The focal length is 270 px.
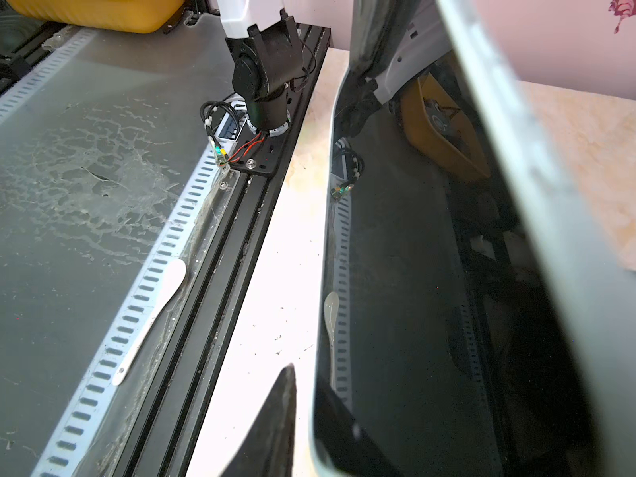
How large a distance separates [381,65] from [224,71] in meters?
0.512

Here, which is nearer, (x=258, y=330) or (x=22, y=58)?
(x=258, y=330)

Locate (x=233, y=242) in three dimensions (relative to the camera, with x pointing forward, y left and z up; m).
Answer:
(0.356, 0.111, -0.004)

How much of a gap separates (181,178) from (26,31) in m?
0.514

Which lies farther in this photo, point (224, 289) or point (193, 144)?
point (193, 144)

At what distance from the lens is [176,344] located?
0.303 meters

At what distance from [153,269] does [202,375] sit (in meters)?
0.134

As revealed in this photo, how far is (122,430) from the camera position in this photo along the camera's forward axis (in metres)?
0.268

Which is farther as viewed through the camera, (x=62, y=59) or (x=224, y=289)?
(x=62, y=59)

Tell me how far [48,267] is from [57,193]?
107mm

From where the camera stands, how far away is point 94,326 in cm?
30.6

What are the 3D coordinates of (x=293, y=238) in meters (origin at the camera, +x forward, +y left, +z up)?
(0.361, 0.033, 0.001)

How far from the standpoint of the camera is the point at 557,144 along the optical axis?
0.448 metres

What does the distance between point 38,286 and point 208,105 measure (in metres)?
0.322

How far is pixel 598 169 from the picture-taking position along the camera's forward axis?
1.401ft

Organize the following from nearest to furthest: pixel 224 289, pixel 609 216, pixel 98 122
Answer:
pixel 224 289 < pixel 609 216 < pixel 98 122

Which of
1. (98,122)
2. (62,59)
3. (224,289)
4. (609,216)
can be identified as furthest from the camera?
(62,59)

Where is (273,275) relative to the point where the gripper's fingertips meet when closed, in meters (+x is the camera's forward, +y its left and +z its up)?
(0.242, 0.058, 0.004)

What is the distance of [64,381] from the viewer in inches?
11.17

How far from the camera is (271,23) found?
0.952 feet

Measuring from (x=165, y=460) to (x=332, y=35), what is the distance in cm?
74.1

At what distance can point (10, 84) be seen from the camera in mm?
472

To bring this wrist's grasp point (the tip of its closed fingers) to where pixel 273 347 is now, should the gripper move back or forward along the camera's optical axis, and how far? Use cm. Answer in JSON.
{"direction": "forward", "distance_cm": 20.8}

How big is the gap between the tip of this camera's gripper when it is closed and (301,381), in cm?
21.7

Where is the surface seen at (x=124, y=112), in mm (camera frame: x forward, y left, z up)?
(448, 323, 198)

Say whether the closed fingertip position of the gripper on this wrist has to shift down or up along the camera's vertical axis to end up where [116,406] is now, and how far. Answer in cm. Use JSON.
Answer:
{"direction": "down", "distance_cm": 10.8}

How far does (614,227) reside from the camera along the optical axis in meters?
0.380
